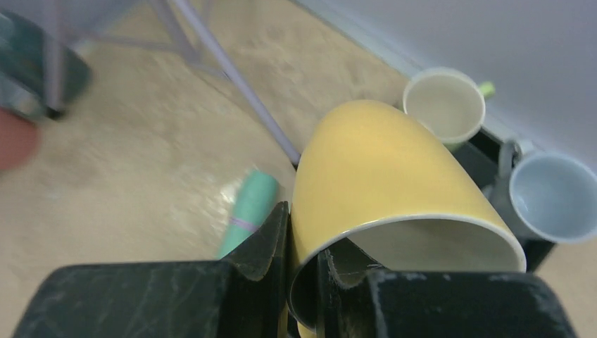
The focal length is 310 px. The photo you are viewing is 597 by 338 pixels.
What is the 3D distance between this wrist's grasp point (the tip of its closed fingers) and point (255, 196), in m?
0.21

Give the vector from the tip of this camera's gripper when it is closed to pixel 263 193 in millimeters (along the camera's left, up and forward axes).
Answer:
(46, 3, 211)

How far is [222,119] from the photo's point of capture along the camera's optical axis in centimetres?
43.1

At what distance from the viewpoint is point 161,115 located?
43.8 centimetres

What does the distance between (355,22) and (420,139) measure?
398 millimetres

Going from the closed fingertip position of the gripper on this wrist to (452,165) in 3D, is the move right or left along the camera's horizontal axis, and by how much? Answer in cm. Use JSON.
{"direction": "right", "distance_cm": 5.7}

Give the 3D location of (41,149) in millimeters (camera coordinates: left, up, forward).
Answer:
(378, 34, 435)

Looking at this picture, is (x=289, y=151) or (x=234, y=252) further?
(x=289, y=151)

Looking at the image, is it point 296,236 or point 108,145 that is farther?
point 108,145

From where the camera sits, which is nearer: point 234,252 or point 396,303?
point 396,303

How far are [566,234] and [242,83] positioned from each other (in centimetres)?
34.4

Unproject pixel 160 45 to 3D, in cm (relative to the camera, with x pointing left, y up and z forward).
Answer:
(22.2, 19.8, 46.9)

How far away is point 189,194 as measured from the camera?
0.40 meters

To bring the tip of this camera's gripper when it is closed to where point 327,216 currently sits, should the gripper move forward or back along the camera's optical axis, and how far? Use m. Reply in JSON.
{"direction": "back", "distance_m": 0.048}

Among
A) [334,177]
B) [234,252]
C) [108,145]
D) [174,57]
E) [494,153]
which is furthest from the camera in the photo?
[174,57]

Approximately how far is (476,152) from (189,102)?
0.40 metres

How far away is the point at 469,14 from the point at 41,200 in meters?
0.59

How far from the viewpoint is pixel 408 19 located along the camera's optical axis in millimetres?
397

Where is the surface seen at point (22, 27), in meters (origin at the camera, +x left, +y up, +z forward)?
(0.346, 0.179, 0.373)

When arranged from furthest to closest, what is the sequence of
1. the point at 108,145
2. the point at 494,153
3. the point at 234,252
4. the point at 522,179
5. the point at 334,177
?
the point at 108,145
the point at 494,153
the point at 522,179
the point at 334,177
the point at 234,252

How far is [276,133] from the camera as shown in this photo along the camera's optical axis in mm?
351

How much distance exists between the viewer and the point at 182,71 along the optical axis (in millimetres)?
455

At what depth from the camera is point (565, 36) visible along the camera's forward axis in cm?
28.5

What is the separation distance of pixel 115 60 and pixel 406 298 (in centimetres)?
56.3

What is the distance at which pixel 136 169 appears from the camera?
0.42m

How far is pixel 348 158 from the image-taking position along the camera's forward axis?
0.394ft

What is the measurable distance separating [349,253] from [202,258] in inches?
13.31
